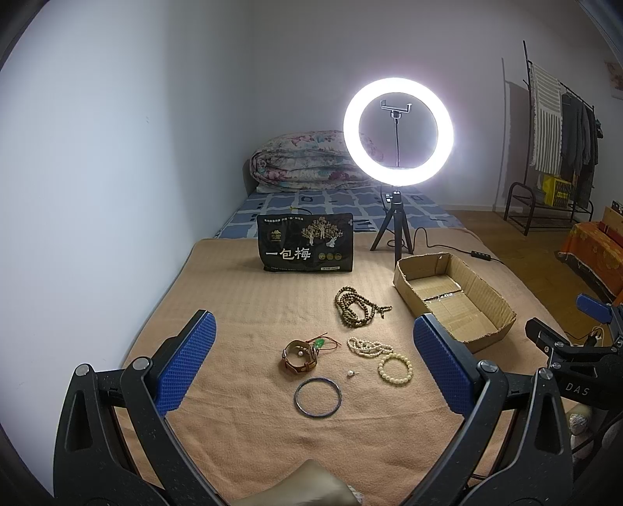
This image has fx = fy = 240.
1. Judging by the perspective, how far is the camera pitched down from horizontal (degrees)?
30°.
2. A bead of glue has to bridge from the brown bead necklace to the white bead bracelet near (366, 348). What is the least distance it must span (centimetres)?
3.6 cm.
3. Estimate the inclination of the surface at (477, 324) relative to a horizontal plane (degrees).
3°.
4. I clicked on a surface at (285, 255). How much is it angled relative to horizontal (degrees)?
75°.
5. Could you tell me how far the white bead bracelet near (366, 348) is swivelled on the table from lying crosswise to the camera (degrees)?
15°.
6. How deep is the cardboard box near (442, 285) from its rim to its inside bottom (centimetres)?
5.8 cm.
